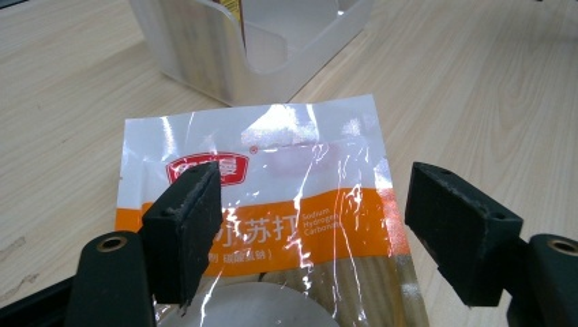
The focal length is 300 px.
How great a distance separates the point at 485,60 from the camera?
315mm

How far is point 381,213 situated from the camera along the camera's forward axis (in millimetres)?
158

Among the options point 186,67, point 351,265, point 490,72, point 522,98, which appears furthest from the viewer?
point 490,72

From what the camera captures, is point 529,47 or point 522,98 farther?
point 529,47

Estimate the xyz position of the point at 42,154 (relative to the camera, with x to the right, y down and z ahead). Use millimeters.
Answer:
(-178, -7, 212)

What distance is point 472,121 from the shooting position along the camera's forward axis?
0.252m

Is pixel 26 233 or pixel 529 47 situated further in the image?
pixel 529 47

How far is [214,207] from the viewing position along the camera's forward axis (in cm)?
9.2

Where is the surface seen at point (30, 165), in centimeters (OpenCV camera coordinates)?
(-18.2, 0.1, 20.6)

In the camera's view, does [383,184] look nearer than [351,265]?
No

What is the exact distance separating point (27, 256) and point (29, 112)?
135 mm

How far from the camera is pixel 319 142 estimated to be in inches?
7.08

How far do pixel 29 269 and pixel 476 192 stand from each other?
0.217m

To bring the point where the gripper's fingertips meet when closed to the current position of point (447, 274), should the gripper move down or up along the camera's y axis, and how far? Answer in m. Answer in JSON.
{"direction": "down", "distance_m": 0.023}

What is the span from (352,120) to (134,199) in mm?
131

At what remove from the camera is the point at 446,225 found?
3.17 inches

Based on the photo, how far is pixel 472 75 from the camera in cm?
29.6

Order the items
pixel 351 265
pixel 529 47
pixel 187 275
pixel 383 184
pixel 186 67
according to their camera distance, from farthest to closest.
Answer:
pixel 529 47
pixel 186 67
pixel 383 184
pixel 351 265
pixel 187 275

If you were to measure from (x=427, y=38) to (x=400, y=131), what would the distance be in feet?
0.550

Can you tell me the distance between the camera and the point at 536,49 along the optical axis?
0.332 meters

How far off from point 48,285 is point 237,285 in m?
0.107

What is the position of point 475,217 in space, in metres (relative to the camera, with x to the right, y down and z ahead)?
(0.044, 0.013, 0.070)

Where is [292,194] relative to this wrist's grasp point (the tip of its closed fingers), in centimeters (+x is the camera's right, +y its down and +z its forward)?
(-0.8, 1.0, 5.2)

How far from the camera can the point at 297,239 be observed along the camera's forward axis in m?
0.150

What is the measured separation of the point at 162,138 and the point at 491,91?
0.292m

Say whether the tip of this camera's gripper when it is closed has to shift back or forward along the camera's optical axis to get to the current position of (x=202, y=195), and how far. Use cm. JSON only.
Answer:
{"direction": "back", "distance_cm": 3.2}

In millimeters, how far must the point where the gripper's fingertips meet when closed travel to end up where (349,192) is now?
54
